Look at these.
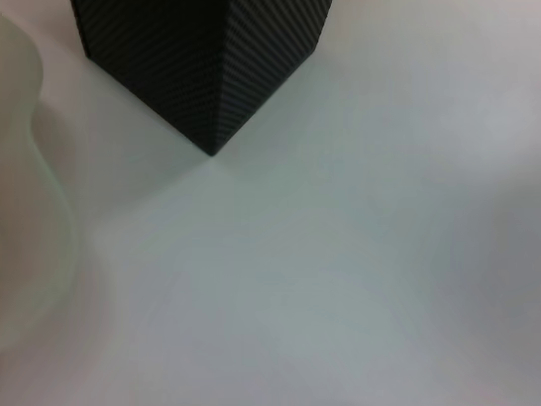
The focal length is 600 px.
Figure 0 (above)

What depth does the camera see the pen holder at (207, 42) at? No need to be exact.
17 cm
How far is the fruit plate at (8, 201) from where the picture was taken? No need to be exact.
19 cm
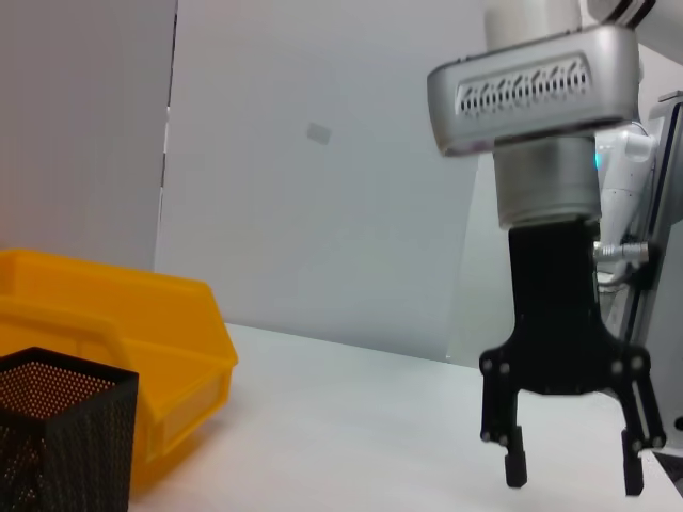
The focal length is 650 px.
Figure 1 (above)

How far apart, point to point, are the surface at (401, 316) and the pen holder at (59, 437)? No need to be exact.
58 cm
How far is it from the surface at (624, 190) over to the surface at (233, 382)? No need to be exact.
143 cm
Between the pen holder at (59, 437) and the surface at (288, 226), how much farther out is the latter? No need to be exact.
54 cm
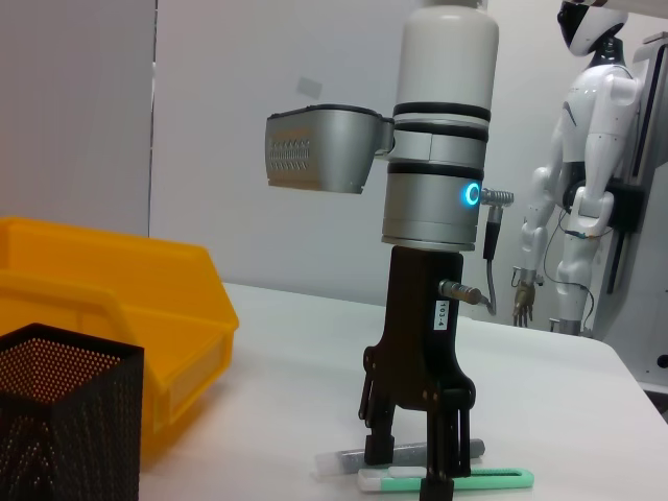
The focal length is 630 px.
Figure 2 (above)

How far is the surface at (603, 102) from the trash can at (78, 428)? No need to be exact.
175 cm
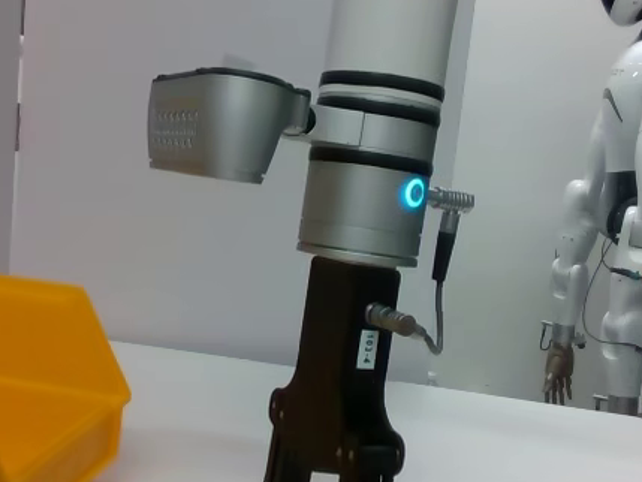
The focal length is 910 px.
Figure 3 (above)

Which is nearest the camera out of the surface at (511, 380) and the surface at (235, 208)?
the surface at (235, 208)
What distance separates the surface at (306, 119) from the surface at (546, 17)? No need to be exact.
199 cm
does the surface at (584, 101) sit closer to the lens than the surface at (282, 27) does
no
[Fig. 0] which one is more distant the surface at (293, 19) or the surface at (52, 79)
the surface at (52, 79)
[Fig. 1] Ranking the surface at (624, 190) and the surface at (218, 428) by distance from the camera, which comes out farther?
the surface at (624, 190)
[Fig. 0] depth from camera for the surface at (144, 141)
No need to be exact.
24 cm
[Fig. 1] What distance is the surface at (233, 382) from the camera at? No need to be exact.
65 cm
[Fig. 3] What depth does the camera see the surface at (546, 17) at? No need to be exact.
224 cm
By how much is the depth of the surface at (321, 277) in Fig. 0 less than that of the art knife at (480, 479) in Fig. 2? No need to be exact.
20 cm
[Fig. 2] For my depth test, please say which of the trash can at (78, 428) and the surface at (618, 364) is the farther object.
the surface at (618, 364)
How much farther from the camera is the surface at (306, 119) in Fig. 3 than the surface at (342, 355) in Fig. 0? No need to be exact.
17 cm
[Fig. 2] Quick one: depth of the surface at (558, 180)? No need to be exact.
207 cm
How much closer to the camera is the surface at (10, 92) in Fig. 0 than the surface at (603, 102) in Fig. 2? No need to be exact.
154 cm
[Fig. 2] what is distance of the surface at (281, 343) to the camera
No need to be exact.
65 cm
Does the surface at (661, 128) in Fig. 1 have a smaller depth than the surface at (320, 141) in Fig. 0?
no
